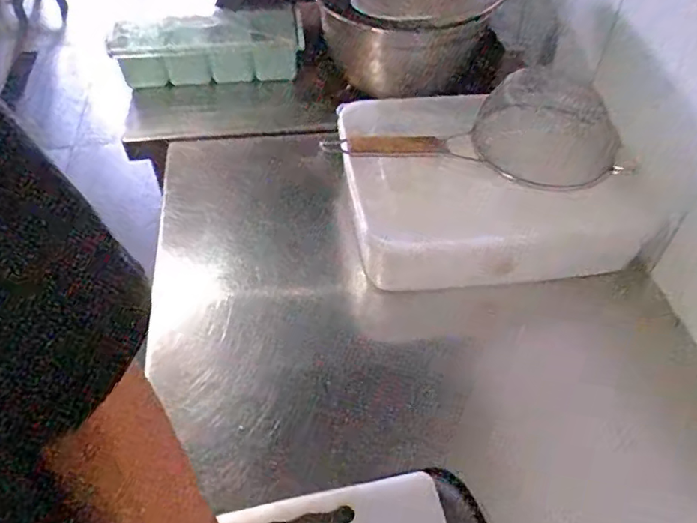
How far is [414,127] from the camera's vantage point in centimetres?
79.4

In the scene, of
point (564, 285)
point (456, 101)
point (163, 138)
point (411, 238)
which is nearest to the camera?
point (411, 238)

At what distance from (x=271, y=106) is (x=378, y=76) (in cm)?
17.8

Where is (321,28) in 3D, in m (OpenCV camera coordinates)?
(-0.042, -0.353, 0.855)

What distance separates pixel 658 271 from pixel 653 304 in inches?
1.59

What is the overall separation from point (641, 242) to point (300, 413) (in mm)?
475

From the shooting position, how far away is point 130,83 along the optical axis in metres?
0.871

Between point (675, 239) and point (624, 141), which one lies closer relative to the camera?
point (675, 239)

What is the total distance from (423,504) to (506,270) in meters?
0.277

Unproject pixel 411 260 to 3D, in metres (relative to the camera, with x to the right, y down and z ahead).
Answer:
(0.068, -0.001, 0.605)

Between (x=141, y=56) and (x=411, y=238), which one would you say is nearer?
(x=411, y=238)

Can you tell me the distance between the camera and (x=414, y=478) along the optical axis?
0.496 m

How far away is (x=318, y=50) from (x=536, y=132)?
0.363m

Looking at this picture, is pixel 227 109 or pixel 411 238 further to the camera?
pixel 227 109

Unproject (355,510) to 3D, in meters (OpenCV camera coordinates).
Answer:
(0.006, 0.214, 0.483)

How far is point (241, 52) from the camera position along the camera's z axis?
2.874ft

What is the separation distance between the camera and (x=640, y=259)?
648 mm

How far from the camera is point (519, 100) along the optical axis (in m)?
0.732

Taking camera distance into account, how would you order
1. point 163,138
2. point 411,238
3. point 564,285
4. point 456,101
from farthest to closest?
1. point 163,138
2. point 456,101
3. point 564,285
4. point 411,238

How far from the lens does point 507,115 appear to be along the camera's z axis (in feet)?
2.441

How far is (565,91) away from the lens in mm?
712

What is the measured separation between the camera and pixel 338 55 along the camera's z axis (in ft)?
2.854

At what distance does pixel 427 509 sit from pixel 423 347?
0.254 meters
